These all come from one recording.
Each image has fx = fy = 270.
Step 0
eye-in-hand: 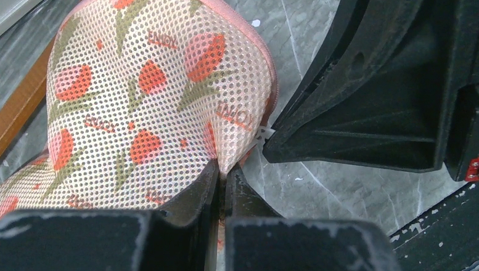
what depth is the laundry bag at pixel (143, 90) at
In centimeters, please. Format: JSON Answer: {"result_cm": 16.3}
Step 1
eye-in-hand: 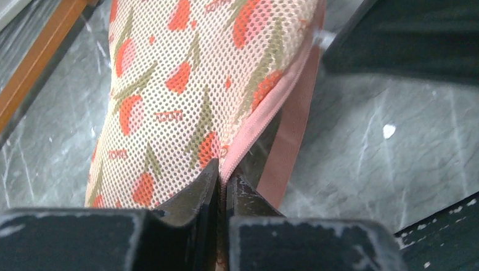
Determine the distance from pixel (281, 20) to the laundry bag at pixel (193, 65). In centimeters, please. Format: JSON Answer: {"result_cm": 6.1}
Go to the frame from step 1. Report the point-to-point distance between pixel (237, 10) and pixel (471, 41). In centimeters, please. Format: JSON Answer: {"result_cm": 10.5}
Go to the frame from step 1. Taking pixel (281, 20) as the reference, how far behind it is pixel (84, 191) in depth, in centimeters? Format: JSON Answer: {"result_cm": 12.4}
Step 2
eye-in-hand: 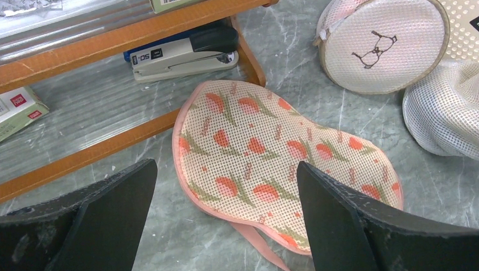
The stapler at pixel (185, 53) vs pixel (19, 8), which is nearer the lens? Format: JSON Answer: {"result": "pixel (19, 8)"}
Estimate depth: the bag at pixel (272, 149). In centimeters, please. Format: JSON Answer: {"result_cm": 34.0}
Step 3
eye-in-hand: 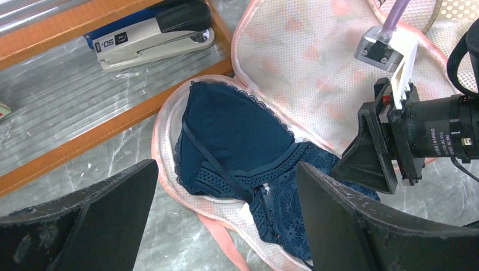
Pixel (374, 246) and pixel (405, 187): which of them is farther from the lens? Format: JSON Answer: {"result": "pixel (405, 187)"}
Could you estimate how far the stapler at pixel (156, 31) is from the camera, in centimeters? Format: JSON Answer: {"result_cm": 31.2}
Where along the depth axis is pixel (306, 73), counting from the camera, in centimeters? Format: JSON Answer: {"result_cm": 35.2}
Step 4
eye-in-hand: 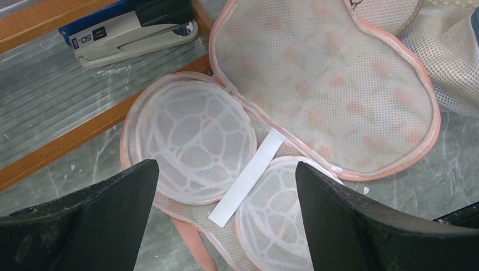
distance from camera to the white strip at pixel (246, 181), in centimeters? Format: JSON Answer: {"result_cm": 33.4}
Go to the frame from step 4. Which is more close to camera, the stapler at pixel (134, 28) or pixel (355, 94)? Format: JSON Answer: {"result": "stapler at pixel (134, 28)"}
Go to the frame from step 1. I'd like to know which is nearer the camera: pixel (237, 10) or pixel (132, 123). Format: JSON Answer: {"result": "pixel (237, 10)"}
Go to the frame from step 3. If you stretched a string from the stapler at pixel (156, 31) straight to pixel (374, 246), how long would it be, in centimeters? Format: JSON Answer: {"result_cm": 31.6}
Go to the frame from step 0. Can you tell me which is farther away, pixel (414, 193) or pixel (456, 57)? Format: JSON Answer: {"result": "pixel (414, 193)"}
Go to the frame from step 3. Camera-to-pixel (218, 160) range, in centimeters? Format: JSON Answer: {"result_cm": 32.5}
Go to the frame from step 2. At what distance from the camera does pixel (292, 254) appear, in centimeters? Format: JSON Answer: {"result_cm": 36.0}
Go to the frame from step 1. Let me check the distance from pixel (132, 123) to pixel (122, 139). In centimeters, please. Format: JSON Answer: {"result_cm": 1.4}
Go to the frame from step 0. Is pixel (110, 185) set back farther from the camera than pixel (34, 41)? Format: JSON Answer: {"result": false}
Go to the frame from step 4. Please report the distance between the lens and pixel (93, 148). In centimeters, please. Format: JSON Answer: {"result_cm": 32.4}
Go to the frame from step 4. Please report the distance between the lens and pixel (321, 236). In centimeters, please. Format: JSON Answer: {"result_cm": 10.6}
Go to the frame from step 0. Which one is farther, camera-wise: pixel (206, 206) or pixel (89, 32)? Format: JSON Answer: {"result": "pixel (89, 32)"}
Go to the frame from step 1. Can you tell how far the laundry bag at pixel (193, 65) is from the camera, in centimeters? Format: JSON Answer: {"result_cm": 16.3}
